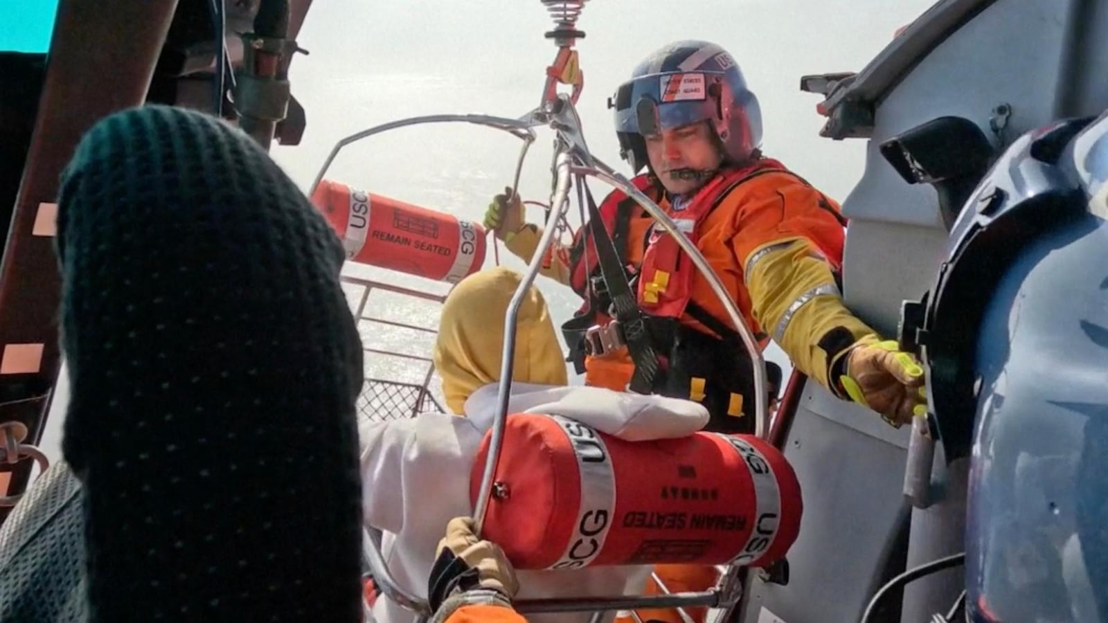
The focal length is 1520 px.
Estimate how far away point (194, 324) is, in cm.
125.8
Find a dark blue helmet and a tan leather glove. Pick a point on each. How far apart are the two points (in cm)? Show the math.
Dark blue helmet: at (687, 100), depth ≈ 315.9 cm
Tan leather glove: at (470, 570), depth ≈ 205.4 cm
Offset in the image plane ≈ 87.8 cm
Depth offset = 315.9 − 205.4 = 110.5 cm
Straight-line distance = √(offset in the image plane² + depth offset²) = √(87.8² + 110.5²) = 141.1 cm
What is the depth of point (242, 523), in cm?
126.1
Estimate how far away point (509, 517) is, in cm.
210.5
